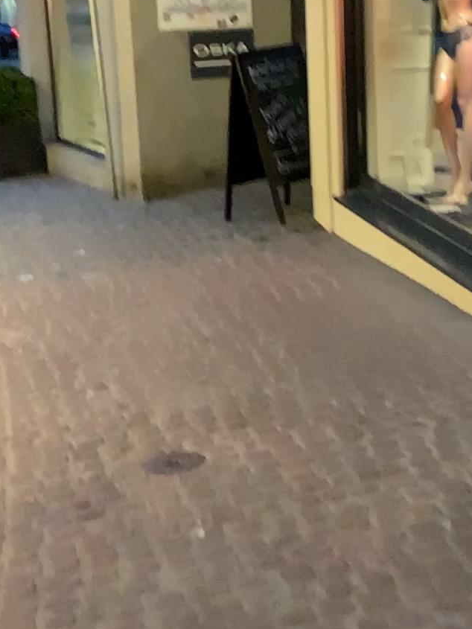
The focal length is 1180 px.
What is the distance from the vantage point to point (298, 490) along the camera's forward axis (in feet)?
11.5

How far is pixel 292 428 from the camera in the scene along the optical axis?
4057mm

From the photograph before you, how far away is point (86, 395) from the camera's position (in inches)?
182

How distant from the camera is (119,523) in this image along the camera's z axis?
3391 millimetres

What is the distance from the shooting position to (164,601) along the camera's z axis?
2.91 metres
